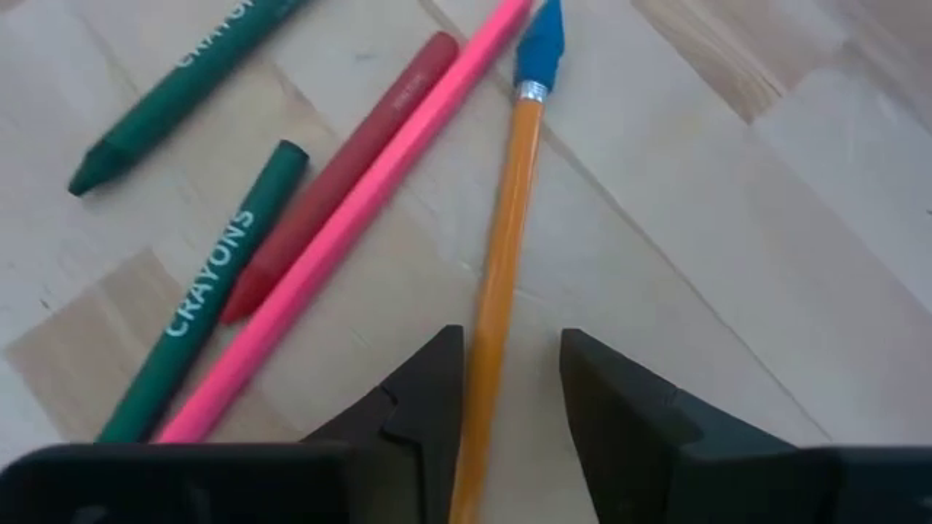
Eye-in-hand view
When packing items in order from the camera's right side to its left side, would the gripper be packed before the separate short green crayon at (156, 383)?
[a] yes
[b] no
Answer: a
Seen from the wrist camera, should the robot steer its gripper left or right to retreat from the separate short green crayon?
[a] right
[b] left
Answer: a
